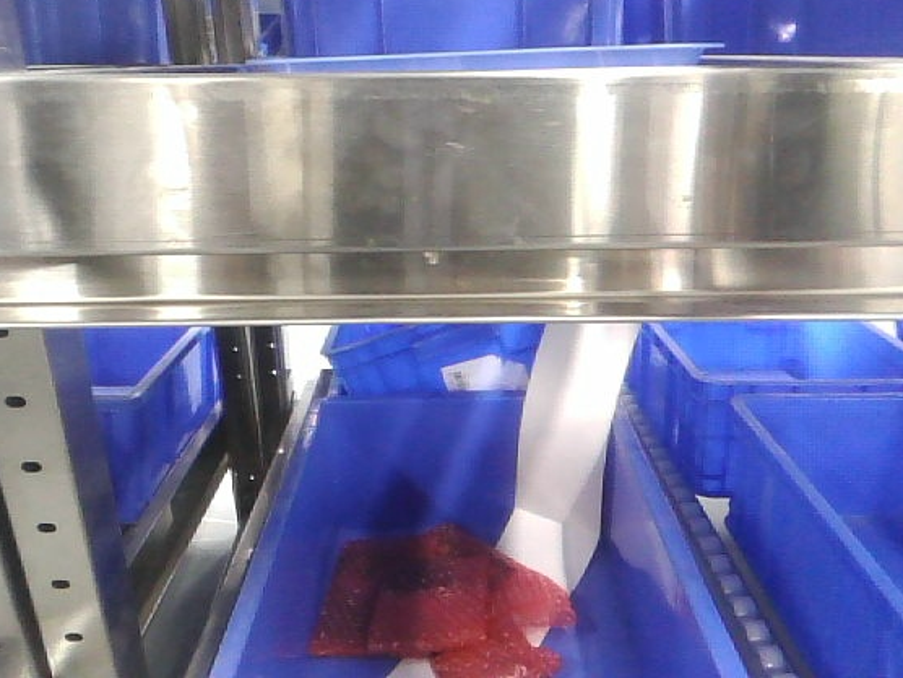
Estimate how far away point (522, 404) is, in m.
0.921
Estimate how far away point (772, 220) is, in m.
0.315
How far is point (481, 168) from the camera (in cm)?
30.8
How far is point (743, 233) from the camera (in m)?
0.315
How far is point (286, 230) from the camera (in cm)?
31.4
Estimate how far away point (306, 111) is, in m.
0.303
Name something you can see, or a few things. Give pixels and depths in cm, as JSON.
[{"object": "blue plastic tray", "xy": [613, 52], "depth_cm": 53.7}, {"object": "stainless steel shelf rail", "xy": [411, 192], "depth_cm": 31.2}]
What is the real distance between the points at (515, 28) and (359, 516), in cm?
58.3
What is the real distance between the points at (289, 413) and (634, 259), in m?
0.998
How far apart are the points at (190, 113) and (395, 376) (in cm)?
69.4
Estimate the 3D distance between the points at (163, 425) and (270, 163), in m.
0.859
